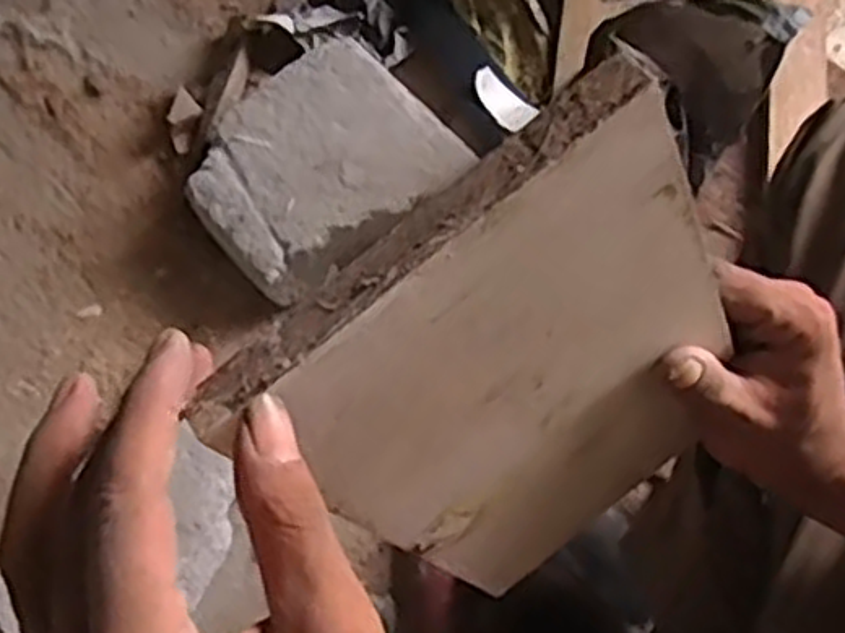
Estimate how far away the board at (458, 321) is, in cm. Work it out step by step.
Endpoints: (202, 441), (658, 77)
Physical size ≈ 21.0 cm
Size in pixels = √((658 - 202)² + (441 - 77)²) = 583 px
Focal length ≈ 1000 px
Distance from the camera = focal length × physical size / size in pixels = 1000 × 21.0 / 583 = 36.0 cm
